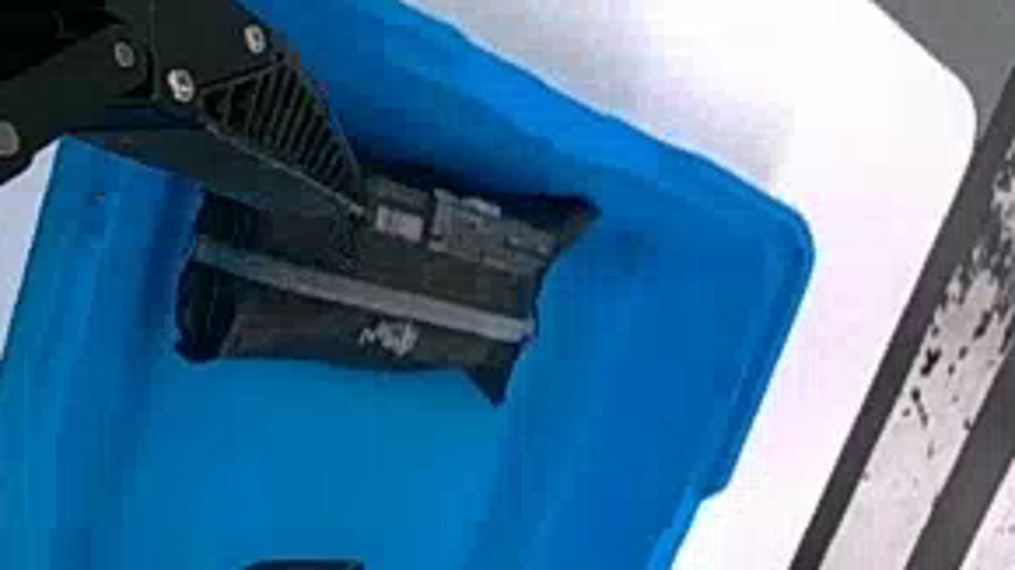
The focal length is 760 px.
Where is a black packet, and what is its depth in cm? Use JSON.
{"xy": [397, 288], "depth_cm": 24.8}
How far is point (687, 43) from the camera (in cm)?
31.9
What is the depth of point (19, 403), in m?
0.226
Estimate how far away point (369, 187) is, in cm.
23.4
